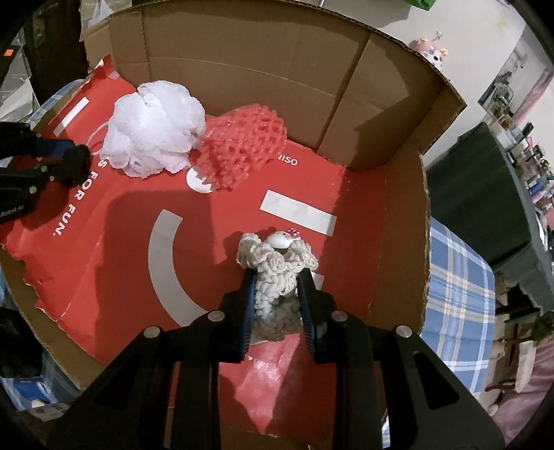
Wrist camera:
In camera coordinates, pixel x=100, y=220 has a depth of 14.0 cm.
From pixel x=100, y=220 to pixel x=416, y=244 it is 23.7 cm.
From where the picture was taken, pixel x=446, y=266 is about 18.9 cm away.
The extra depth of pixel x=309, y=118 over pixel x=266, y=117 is 2.4 cm.
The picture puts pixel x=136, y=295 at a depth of 12.4 cm.
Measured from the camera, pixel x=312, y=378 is 11.9 cm away.
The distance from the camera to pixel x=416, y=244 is 10.5 cm.
